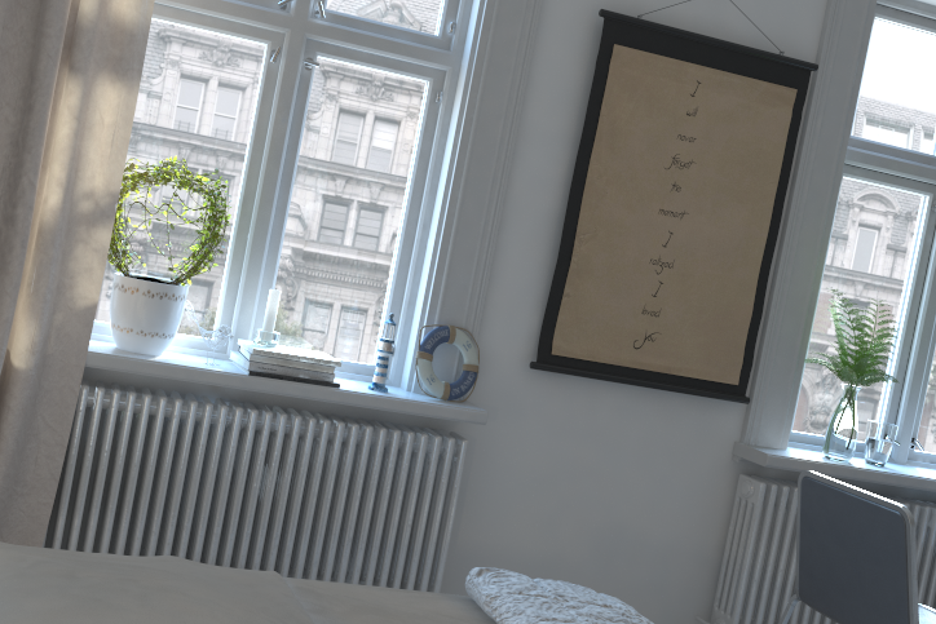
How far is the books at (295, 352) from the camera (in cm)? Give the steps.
Endpoints: (238, 347), (340, 362)
Actual span ≈ 30.3 cm
Apparent span = sqrt((340 - 238)^2 + (362 - 347)^2) = 103 px
Focal length ≈ 1150 px
Depth = focal length * actual span / apparent span = 1150 * 30.3 / 103 = 338.3 cm
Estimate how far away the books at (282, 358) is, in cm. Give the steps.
Endpoints: (239, 349), (339, 364)
Actual span ≈ 29.6 cm
Apparent span = sqrt((339 - 239)^2 + (364 - 349)^2) = 101 px
Depth = focal length * actual span / apparent span = 1150 * 29.6 / 101 = 337.0 cm
